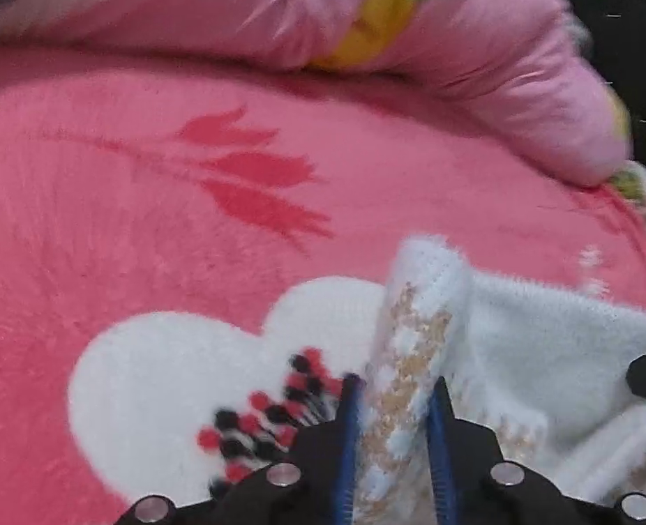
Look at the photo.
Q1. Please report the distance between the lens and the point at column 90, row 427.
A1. Around 5.4 in

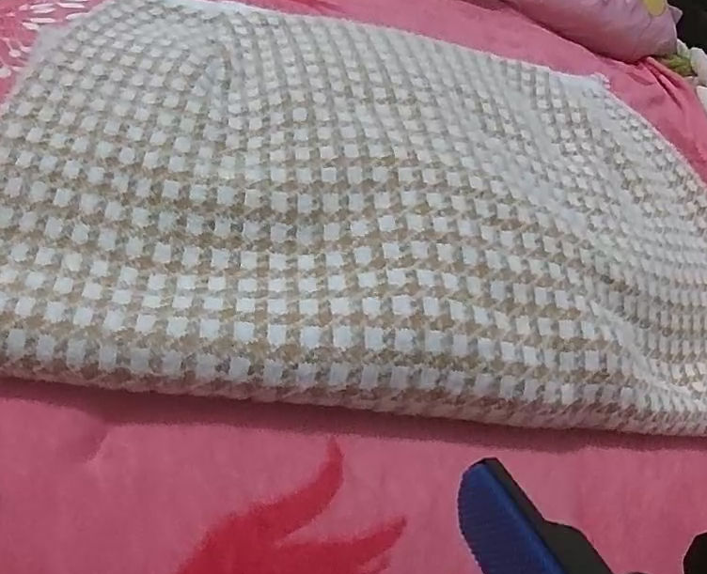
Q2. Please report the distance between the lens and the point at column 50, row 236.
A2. Around 7.5 in

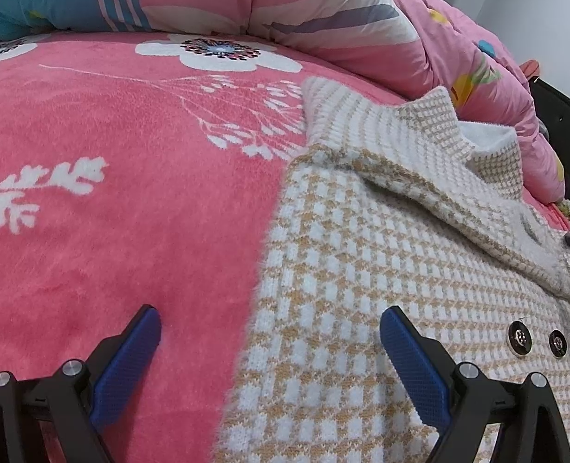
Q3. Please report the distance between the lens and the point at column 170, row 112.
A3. Around 7.5 in

